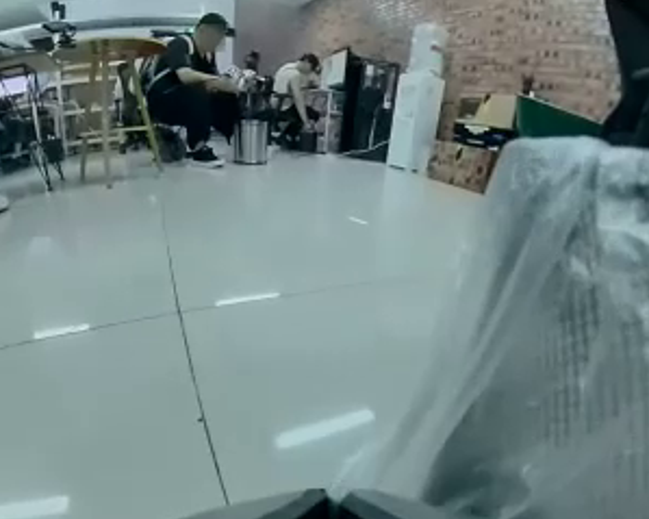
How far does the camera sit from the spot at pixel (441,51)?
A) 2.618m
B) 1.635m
A
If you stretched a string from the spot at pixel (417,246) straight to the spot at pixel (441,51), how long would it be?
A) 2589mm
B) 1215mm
A
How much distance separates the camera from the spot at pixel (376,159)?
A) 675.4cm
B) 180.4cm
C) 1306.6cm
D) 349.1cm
D
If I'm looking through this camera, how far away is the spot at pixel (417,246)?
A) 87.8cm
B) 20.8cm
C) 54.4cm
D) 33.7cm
A
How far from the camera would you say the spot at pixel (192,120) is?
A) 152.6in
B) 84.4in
B
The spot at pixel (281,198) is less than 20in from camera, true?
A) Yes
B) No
B
